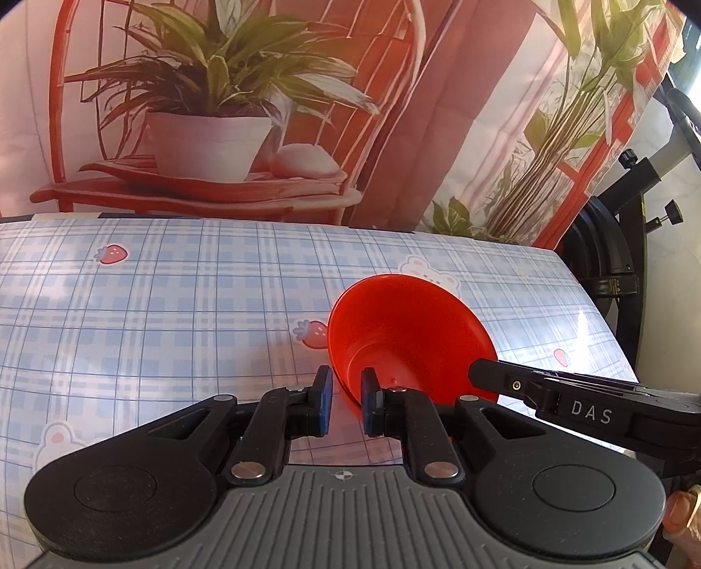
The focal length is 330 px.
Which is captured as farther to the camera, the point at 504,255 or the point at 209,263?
the point at 504,255

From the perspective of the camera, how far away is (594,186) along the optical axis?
1.618 feet

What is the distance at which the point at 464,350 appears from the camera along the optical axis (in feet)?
0.64

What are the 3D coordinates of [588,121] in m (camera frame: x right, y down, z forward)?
(0.386, -0.276, 0.357)

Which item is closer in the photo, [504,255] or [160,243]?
[160,243]

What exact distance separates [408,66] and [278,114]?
0.15 metres

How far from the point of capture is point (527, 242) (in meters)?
0.56

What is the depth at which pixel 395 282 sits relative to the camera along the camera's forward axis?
20.2 centimetres

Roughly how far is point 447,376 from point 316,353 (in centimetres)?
8.6

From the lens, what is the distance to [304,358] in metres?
0.21

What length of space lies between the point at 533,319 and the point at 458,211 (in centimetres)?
23.6

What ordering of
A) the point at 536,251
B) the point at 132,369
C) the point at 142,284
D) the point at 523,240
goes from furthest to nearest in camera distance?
the point at 523,240, the point at 536,251, the point at 142,284, the point at 132,369

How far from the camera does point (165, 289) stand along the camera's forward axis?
209 millimetres

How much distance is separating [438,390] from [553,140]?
437 mm

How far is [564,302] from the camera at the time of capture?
1.175ft

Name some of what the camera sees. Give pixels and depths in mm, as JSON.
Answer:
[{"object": "table", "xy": [154, 307], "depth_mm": 196}, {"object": "black stand", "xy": [614, 245], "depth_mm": 537}, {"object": "red plastic bowl", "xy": [408, 333], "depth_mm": 214}]

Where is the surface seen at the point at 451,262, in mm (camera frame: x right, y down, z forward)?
(112, -35, 330)

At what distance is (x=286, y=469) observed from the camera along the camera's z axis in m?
0.06
